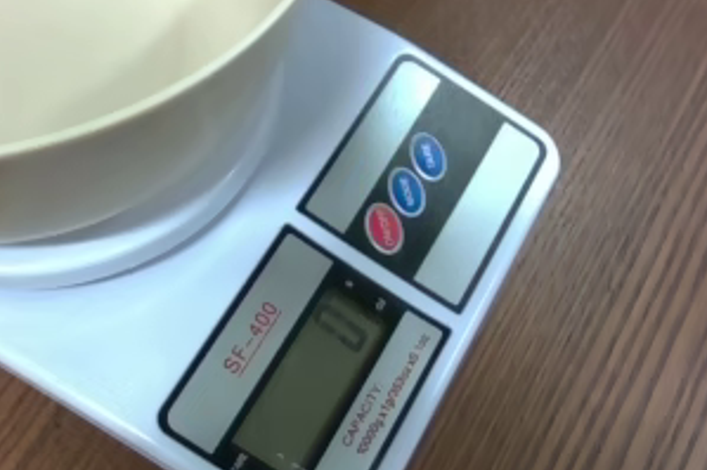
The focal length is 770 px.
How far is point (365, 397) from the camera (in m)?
0.21
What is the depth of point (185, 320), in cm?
20.4
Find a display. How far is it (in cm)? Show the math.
Pixel: (322, 364)
Endpoints: (268, 462), (357, 303)
Size in pixels = sqrt((357 - 268)^2 + (462 - 303)^2) = 182 px
Actual size: about 5.1 cm
Distance from the camera = focal length * actual size / size in pixels = 770 * 5.1 / 182 = 21.6 cm
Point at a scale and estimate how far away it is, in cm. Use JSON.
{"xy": [244, 324], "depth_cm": 20.7}
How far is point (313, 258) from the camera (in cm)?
21.5
